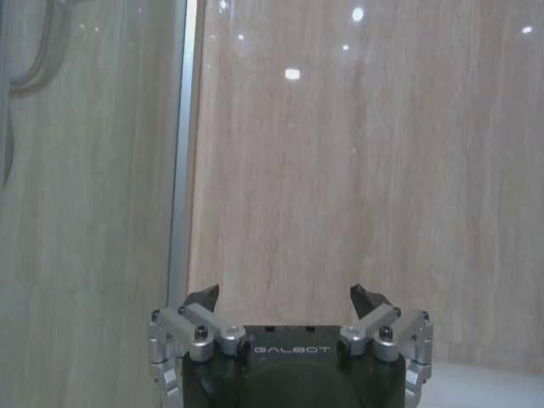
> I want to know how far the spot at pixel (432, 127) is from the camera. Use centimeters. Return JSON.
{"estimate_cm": 57.8}
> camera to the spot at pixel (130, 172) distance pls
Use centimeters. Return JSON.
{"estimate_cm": 52.0}
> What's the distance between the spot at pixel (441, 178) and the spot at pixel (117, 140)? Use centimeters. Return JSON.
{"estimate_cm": 65.9}
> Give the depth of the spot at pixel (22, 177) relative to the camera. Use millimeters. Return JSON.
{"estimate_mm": 527}
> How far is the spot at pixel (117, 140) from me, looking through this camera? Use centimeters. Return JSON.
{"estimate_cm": 54.4}
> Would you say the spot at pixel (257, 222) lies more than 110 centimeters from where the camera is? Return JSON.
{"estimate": false}
